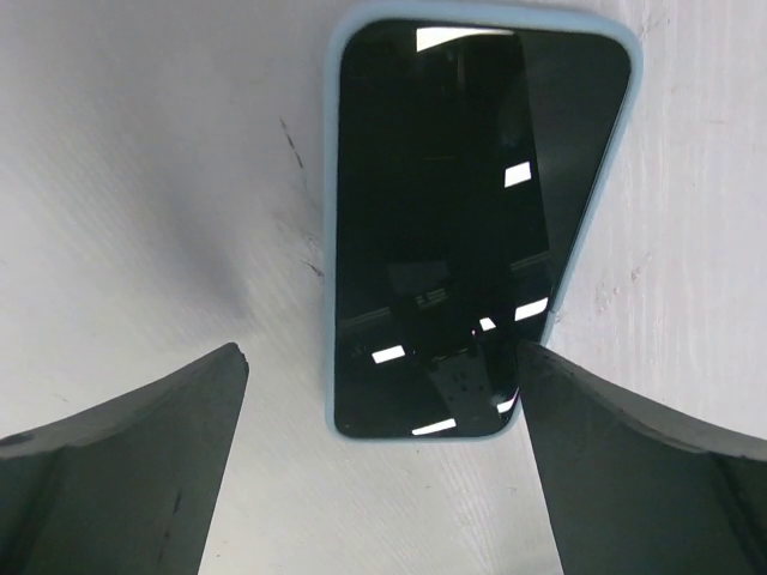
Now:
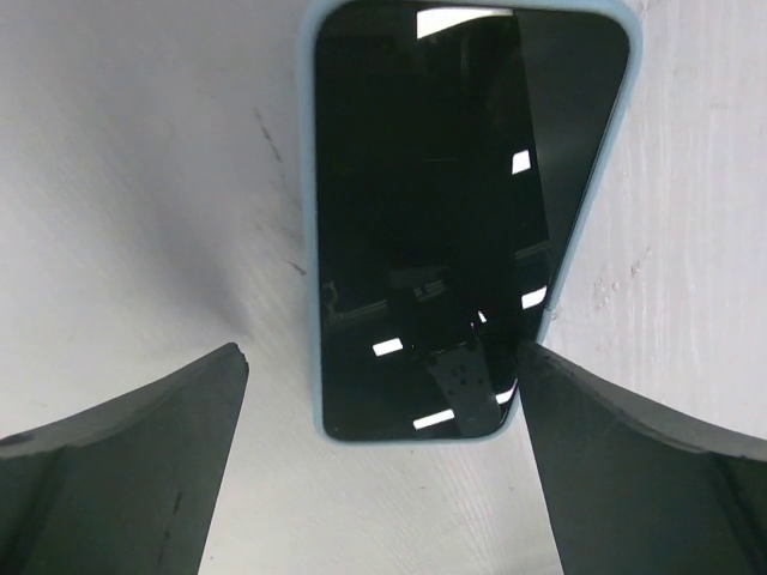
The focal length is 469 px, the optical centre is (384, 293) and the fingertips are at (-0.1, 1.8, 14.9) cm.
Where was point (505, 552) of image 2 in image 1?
[505, 553]
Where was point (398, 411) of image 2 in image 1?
[404, 410]
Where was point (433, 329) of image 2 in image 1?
[434, 335]
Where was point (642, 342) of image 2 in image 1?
[642, 345]
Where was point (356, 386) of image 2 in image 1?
[367, 384]
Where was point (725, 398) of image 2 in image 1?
[722, 400]
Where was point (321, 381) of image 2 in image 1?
[334, 378]
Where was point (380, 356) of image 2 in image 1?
[380, 363]
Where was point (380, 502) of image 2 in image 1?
[386, 501]
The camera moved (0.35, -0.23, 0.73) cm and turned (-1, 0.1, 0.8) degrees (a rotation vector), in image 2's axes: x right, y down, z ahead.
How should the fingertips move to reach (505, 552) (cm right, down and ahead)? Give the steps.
Same point in image 1: (505, 553)
Lens distortion: small
Without the rotation = (505, 553) rotated by (1, -0.1, -0.8) degrees = (507, 541)
Parallax in y = 541 - 552 = -11 px
Pixels from centre = 541 - 293 = 248 px
Depth = (focal length * move down - pixels from centre * move ahead) / parallax = (469 * (-0.23) - 248 * 0.73) / (-11) = (-107.87 - 181.04) / (-11) = -288.91 / (-11) = 26.3 cm
Right of the camera ~ 6.8 cm
Down from the camera ~ 14.7 cm
From the fingertips = (right, down, depth) - fingertips = (6.8, 14.7, 26.3) - (-0.1, 1.8, 14.9) = (6.9, 12.9, 11.4) cm
Between the fingers? no
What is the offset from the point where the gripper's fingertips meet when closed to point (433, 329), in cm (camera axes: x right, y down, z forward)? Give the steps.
Same point in image 1: (434, 335)
Lens distortion: small
Without the rotation = (434, 335) rotated by (1, -0.1, -0.8) degrees = (434, 326)
Parallax in y = 326 - 329 = -3 px, too small to triangulate
Depth by eye ~ 14.8 cm
Right of the camera = (x - centre x) * depth / focal length = (433 - 384) * 14.8 / 469 = 1.5 cm
Down from the camera = (y - centre y) * depth / focal length = (329 - 293) * 14.8 / 469 = 1.1 cm
From the fingertips = (right, down, depth) - fingertips = (1.5, 1.1, 14.8) - (-0.1, 1.8, 14.9) = (1.6, -0.7, -0.1) cm
Between the fingers? yes
